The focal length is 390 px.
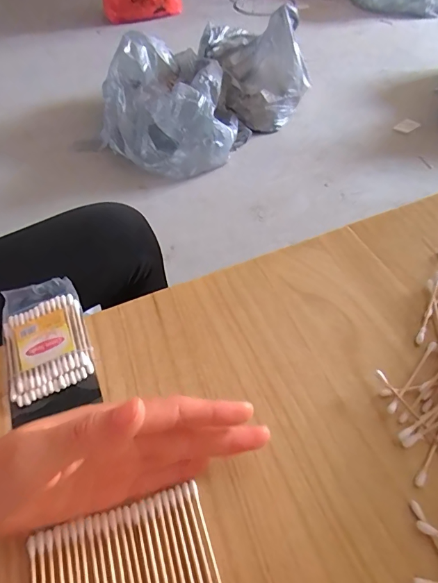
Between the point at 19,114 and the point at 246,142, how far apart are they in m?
1.352

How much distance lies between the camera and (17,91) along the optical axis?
2009 millimetres

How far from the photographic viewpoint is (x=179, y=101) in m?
1.130

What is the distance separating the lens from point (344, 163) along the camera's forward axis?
130.3 cm

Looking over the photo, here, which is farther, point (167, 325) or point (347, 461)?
point (167, 325)

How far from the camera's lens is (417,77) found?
164.8cm

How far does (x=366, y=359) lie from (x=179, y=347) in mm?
142

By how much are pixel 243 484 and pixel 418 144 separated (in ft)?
4.943

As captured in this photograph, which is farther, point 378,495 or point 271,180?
point 271,180

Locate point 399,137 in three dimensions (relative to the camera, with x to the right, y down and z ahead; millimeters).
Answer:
(664, -569, 1428)

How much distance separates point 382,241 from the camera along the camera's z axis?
36.7 centimetres

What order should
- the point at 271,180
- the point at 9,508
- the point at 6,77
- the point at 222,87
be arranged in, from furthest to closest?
the point at 6,77 > the point at 222,87 > the point at 271,180 > the point at 9,508

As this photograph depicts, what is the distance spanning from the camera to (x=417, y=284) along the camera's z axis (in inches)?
13.17

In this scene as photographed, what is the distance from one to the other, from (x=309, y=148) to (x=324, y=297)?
1.187 m

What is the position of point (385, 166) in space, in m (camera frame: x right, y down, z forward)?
(0.547, -0.412, 1.274)

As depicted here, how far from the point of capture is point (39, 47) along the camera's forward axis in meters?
2.072

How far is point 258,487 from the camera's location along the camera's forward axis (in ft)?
0.790

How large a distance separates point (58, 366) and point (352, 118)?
1.643m

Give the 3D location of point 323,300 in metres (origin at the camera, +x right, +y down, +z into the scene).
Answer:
(0.088, 0.008, 0.325)

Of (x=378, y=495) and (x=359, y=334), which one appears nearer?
(x=378, y=495)

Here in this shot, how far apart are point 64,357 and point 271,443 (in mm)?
164

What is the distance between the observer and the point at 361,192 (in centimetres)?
116.9

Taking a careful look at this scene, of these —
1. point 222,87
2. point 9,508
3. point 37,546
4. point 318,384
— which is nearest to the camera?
point 9,508
